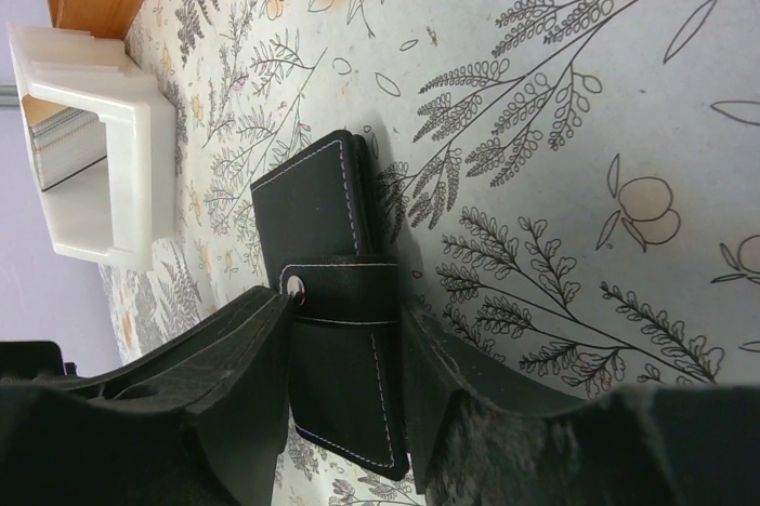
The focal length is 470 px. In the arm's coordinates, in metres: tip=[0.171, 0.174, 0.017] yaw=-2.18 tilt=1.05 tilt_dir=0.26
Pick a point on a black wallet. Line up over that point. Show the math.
Black wallet: pixel (313, 198)
Going straight down, the gripper lands at: (345, 309)
Error right in the picture ≈ -0.019 m
Error up in the picture ≈ 0.033 m
Picture right, in the arm's axes = (cos(yaw), sin(yaw)) = (cos(-2.18), sin(-2.18)) = (-0.572, -0.820)
Picture up, in the arm's axes = (-sin(yaw), cos(yaw)) = (0.820, -0.572)
Move = error right × picture right + error up × picture up = -0.019 × (-0.572, -0.820) + 0.033 × (0.820, -0.572) = (0.038, -0.003) m
New position = tip + move = (0.171, 0.174) + (0.038, -0.003) = (0.209, 0.171) m
Distance to move = √(0.038² + (-0.003)²) = 0.038 m
Lined up already (within 0.02 m)? 0.038 ≥ 0.02, so no
